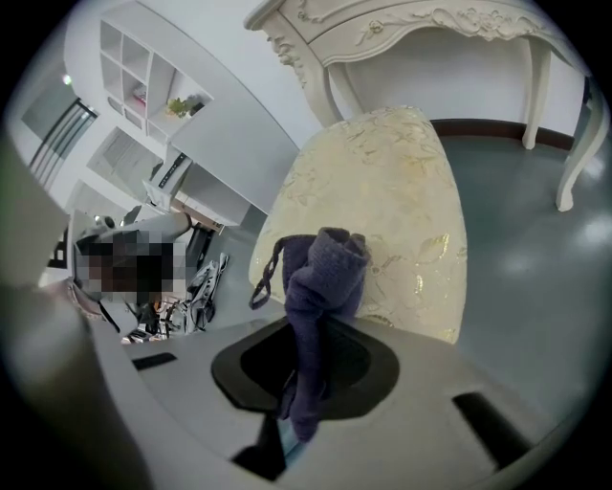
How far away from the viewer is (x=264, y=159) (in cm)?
78.6

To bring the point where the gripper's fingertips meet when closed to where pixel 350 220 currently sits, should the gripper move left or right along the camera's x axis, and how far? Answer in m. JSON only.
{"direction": "right", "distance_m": 0.046}

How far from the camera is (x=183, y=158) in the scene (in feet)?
1.54

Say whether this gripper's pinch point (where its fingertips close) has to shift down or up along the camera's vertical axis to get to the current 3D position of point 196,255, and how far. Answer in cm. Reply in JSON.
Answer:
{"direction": "down", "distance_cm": 13.6}

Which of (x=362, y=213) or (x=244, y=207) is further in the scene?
(x=244, y=207)

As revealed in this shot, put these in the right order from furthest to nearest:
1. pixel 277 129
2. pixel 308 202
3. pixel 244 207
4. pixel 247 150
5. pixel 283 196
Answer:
pixel 244 207, pixel 277 129, pixel 247 150, pixel 283 196, pixel 308 202

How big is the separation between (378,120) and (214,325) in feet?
4.63

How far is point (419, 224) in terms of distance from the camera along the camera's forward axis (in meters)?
0.09

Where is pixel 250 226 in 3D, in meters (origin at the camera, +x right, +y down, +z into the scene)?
(-0.502, -0.117, 1.194)

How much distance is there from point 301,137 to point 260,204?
0.58 m

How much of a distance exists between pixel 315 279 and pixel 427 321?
77mm

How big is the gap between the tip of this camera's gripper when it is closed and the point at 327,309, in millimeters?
26

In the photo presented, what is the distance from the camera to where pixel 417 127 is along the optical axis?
0.418 ft

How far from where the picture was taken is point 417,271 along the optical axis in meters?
0.08

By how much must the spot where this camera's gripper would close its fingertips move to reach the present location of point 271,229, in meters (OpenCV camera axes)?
(-0.045, -0.068, 0.093)

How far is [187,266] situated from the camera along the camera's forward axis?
4.683 feet

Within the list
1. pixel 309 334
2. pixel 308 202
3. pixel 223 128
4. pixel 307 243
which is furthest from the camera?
pixel 223 128

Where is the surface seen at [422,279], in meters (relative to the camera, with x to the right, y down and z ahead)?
(0.075, 0.026, 0.078)

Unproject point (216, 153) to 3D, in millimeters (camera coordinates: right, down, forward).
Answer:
(-443, -418, 568)

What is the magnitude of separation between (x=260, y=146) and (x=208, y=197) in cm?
64.3

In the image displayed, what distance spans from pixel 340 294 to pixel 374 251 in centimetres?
4.2

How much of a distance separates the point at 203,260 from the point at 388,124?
2.04 metres

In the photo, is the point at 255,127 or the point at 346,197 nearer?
the point at 346,197

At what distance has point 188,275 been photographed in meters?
1.46

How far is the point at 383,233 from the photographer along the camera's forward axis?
0.10m

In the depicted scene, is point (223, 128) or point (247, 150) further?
point (247, 150)

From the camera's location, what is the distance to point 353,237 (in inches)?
4.00
